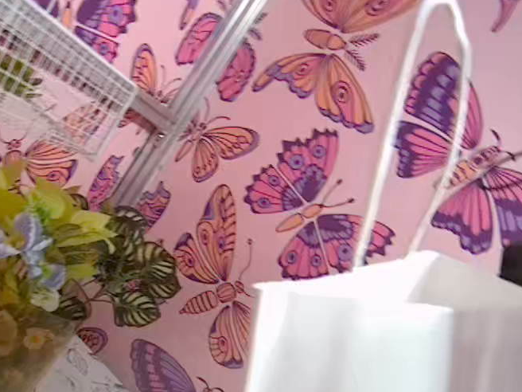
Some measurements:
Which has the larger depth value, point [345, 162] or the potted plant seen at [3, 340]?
The farther one is point [345, 162].
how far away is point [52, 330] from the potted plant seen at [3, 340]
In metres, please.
Roughly 0.058m.
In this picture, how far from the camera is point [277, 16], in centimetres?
Maybe 98.0cm.
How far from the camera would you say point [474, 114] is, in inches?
Close to 34.8in.
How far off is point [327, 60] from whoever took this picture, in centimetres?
Roughly 94.8cm.
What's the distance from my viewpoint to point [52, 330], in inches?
Close to 22.6in.
